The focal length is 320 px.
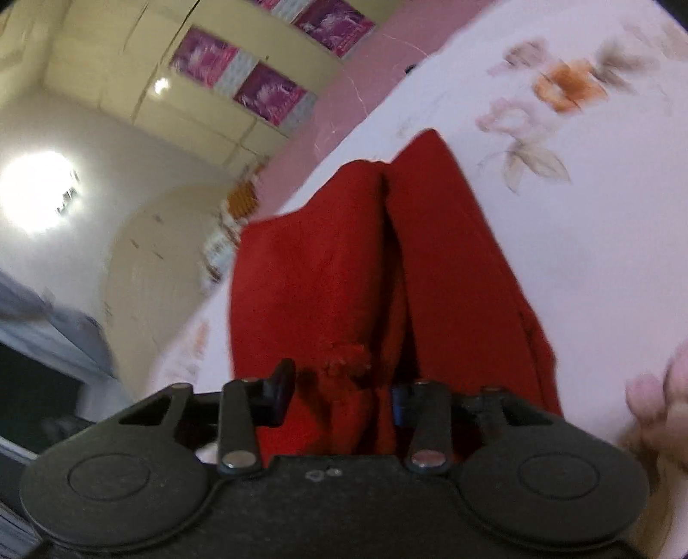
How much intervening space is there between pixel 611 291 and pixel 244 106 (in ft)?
8.718

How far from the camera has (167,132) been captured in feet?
7.029

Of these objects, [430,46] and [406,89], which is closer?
[406,89]

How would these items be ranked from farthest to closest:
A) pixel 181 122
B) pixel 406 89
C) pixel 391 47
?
pixel 181 122 → pixel 391 47 → pixel 406 89

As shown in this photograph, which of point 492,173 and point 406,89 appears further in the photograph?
point 406,89

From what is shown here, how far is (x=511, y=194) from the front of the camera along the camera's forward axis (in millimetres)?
156

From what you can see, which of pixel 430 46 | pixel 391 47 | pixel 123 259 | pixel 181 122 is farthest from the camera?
pixel 181 122

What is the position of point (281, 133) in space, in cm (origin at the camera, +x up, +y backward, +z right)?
(132.5, -236.5, -47.6)

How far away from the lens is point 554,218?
131 mm

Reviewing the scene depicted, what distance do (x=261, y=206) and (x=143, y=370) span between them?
42.71 inches

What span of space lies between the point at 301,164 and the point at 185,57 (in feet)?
5.021

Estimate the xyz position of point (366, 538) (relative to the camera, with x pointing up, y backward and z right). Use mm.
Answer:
(-39, -40, 4)

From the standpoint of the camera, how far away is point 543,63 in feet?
0.514

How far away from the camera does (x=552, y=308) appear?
123 mm

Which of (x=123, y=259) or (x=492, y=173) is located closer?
(x=492, y=173)

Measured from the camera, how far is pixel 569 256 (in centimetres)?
12.1

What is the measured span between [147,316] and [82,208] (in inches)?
33.95

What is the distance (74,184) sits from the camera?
1.373 m

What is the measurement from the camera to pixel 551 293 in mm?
125

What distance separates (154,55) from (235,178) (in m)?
1.354

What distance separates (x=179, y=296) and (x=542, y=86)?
1779 millimetres

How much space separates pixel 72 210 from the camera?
53.70 inches

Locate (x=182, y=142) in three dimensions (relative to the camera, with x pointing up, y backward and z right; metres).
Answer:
(1.277, -2.248, -1.323)
